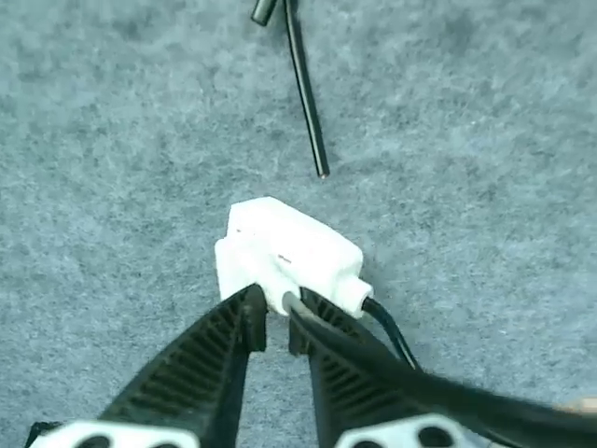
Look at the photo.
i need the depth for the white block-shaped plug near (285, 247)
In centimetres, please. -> 15 centimeters
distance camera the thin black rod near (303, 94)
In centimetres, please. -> 14 centimeters
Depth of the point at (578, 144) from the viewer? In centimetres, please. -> 15 centimeters
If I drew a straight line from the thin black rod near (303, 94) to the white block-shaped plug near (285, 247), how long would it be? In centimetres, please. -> 5 centimeters
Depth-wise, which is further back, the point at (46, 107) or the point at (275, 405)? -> the point at (275, 405)
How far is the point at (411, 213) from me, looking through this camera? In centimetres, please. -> 16 centimeters
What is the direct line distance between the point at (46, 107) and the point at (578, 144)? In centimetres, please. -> 19 centimeters
